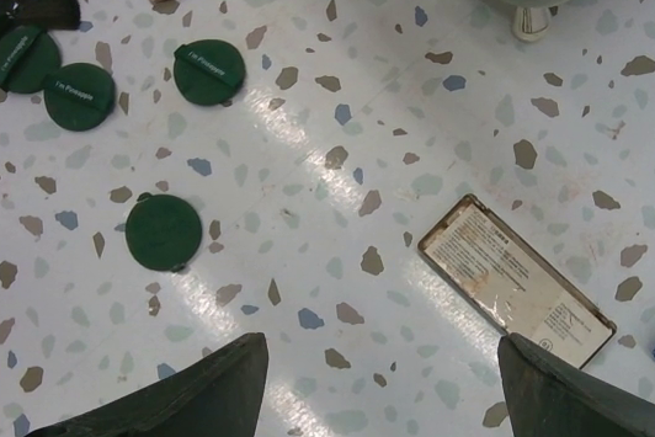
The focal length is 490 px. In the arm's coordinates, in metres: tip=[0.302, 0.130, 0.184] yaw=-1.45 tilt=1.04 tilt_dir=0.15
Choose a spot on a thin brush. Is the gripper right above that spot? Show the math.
Thin brush: pixel (46, 5)
Going straight down, the gripper lands at: (396, 357)
Error right in the picture ≈ -0.260 m
Error up in the picture ≈ 0.257 m
Picture right, in the arm's axes = (cos(yaw), sin(yaw)) = (cos(-1.45), sin(-1.45)) = (0.121, -0.993)
Picture up, in the arm's axes = (-sin(yaw), cos(yaw)) = (0.993, 0.121)
Move = error right × picture right + error up × picture up = -0.260 × (0.121, -0.993) + 0.257 × (0.993, 0.121) = (0.224, 0.289) m
New position = tip + move = (0.302, 0.130) + (0.224, 0.289) = (0.526, 0.419) m
Distance to move = √(0.224² + 0.289²) = 0.366 m
Lined up (within 0.02 m)? 0.366 ≥ 0.02, so no
